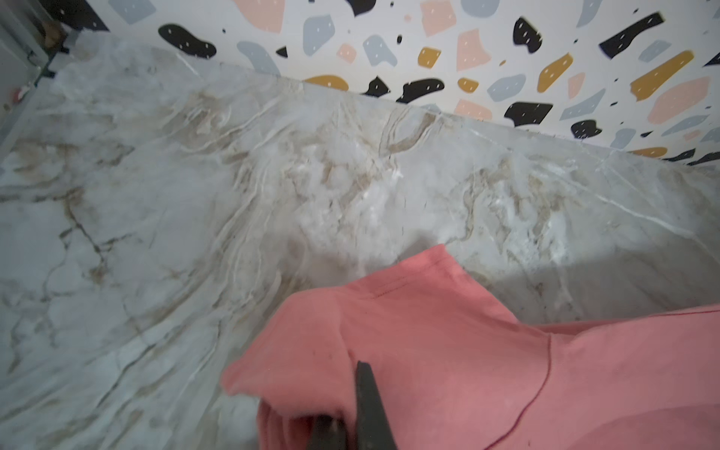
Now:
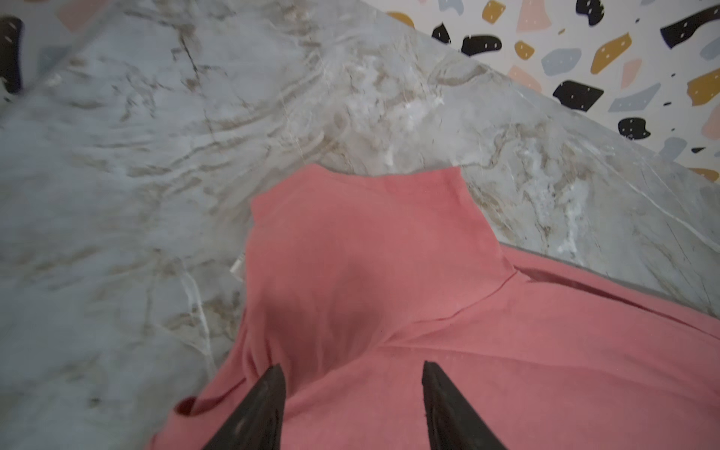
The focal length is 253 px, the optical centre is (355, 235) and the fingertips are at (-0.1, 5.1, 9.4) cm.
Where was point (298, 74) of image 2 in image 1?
[232, 204]
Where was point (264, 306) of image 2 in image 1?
out of view
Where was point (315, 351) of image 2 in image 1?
out of view
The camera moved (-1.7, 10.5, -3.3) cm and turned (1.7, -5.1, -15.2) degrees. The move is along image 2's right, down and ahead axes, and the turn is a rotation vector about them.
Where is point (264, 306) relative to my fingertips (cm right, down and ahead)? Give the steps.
Same point in image 1: out of view, so can't triangulate
Depth ≈ 14.7 cm
Right of the camera ≈ -5.3 cm
Down from the camera ≈ 3.9 cm
Offset = (right, down, depth) - fingertips = (-5.3, 3.9, 14.7) - (-0.1, 5.1, 9.4) = (-5.2, -1.2, 5.3) cm
Between the fingers? no
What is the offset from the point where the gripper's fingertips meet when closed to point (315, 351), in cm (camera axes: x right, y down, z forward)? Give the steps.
Same point in image 1: out of view, so can't triangulate
Depth ≈ 14.5 cm
Right of the camera ≈ -2.3 cm
Down from the camera ≈ 6.2 cm
Offset = (right, down, depth) - fingertips = (-2.3, 6.2, 14.5) - (-0.1, 5.1, 9.4) = (-2.2, 1.1, 5.1) cm
Between the fingers? no
